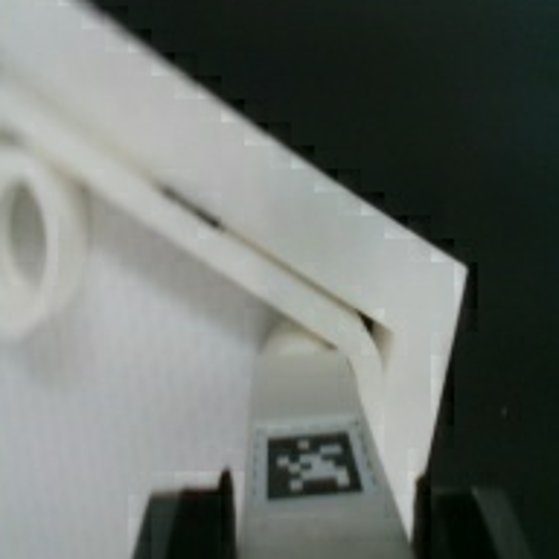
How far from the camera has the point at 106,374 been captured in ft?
0.610

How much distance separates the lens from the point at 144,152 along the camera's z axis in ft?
0.516

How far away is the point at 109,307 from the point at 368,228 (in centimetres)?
10.2

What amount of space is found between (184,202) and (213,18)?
0.047m

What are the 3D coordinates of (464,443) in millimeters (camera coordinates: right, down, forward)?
(78, 39, 192)

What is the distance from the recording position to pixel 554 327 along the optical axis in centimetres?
18.9

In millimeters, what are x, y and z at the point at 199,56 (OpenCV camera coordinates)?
(-31, -49, 180)

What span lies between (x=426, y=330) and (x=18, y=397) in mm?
158

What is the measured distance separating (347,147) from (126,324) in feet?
0.317

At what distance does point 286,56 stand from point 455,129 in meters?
0.070

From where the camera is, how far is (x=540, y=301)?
18.8cm

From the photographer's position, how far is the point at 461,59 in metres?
0.181

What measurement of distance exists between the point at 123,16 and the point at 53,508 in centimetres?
11.3

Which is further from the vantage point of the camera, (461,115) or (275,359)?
(461,115)

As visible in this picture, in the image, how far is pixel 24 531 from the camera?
190 millimetres

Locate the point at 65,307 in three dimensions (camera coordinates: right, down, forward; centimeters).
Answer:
(-8.4, 0.6, 18.4)

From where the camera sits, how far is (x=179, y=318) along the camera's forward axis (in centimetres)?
18.5

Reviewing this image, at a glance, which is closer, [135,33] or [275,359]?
[275,359]

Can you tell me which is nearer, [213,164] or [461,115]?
[213,164]

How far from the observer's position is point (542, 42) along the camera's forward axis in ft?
0.595

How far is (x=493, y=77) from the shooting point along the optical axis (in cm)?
18.2
